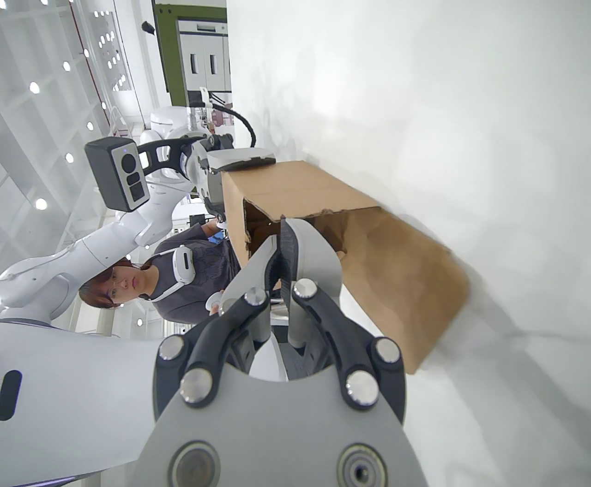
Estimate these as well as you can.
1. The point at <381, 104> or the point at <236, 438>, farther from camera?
the point at <381, 104>
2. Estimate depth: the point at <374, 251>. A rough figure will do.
14cm
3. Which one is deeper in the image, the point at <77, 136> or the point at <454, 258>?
the point at <77, 136>
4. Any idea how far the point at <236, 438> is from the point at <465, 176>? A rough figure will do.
11cm
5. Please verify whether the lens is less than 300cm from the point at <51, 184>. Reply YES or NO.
NO
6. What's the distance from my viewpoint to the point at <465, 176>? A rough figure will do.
8cm
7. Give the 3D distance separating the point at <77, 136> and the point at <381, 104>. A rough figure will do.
722cm
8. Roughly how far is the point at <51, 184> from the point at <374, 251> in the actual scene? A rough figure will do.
634cm
